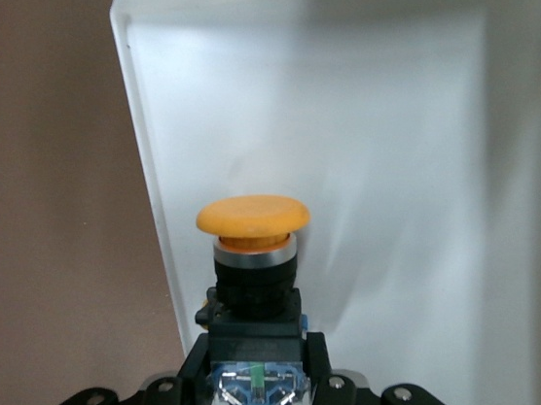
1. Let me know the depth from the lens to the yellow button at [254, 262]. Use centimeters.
The yellow button at [254, 262] sits about 13.7 cm away.
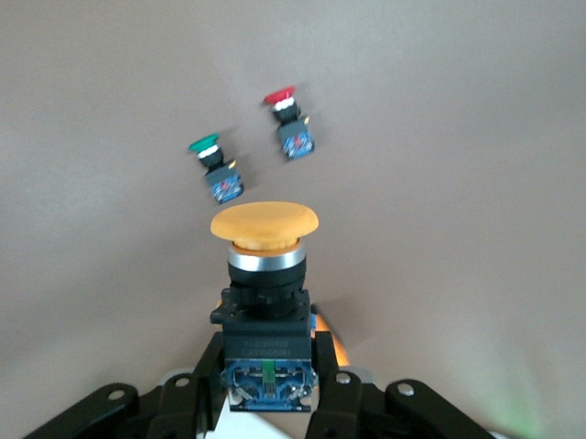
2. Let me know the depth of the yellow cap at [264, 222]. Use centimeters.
The yellow cap at [264, 222] sits about 13.4 cm away.
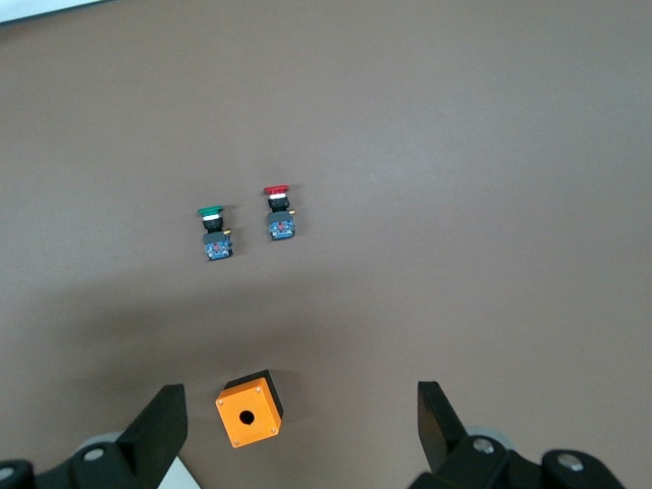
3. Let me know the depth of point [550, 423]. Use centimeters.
Point [550, 423] sits about 63.1 cm away.
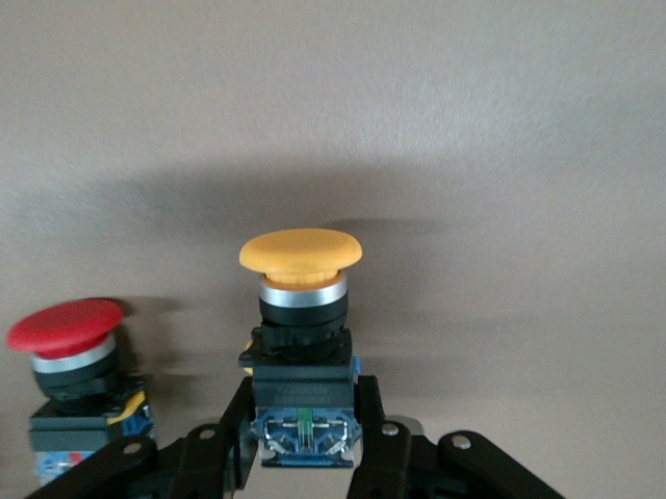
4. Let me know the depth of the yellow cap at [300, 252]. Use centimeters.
The yellow cap at [300, 252] sits about 13.3 cm away.
